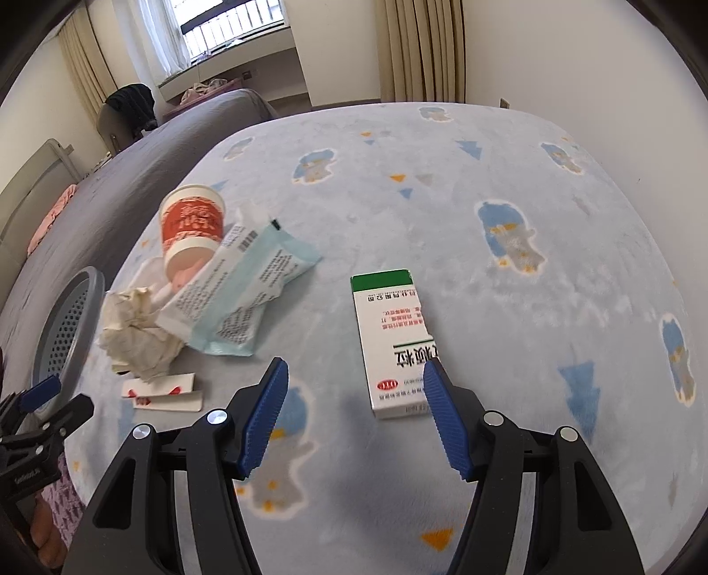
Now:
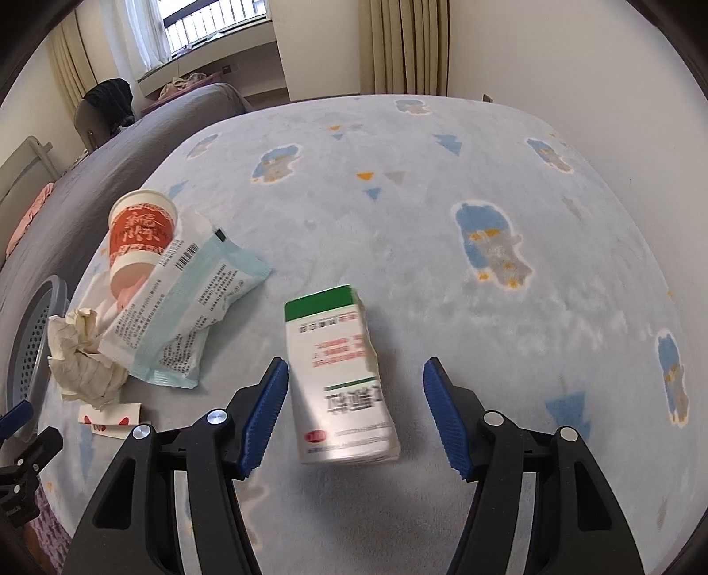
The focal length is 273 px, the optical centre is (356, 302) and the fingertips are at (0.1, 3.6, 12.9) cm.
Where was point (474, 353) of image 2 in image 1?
[496, 323]
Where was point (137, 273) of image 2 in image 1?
[194, 256]
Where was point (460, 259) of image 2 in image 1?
[483, 249]
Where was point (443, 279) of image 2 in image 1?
[469, 264]
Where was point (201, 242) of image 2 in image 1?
[259, 229]
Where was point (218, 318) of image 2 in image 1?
[276, 295]
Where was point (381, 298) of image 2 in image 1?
[418, 279]
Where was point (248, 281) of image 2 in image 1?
[301, 265]
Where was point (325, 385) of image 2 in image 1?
[394, 344]
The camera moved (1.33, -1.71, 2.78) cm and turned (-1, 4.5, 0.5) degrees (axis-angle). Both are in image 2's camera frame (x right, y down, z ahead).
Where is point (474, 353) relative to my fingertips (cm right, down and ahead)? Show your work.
Same point in image 1: (496, 323)
Lens distortion: large, but it mostly cancels out here
With the camera's turn undone = (496, 323) rotated by (1, -4.5, -0.5) degrees = (470, 316)
Disparity in y = 316 - 353 = -37 px
Pixels from centre = 316 - 302 = 14 px
Depth = (focal length * move down - pixels from centre * move ahead) / disparity = (273 * (-1.71) - 14 * 2.78) / (-37) = (-466.83 - 38.92) / (-37) = -505.75 / (-37) = 13.7 cm
Right of the camera ≈ 6.4 cm
Down from the camera ≈ 2.8 cm
Offset = (right, down, depth) - fingertips = (6.4, 2.8, 13.7) - (0.1, 3.6, 12.9) = (6.3, -0.8, 0.8) cm
Between the fingers? no
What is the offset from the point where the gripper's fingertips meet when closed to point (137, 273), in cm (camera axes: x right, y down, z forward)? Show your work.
Same point in image 1: (194, 256)
Lens distortion: too large to triangulate
Depth ≈ 14.4 cm
Right of the camera ≈ -15.3 cm
Down from the camera ≈ -2.0 cm
Offset = (right, down, depth) - fingertips = (-15.3, -2.0, 14.4) - (0.1, 3.6, 12.9) = (-15.4, -5.6, 1.5) cm
Between the fingers? no
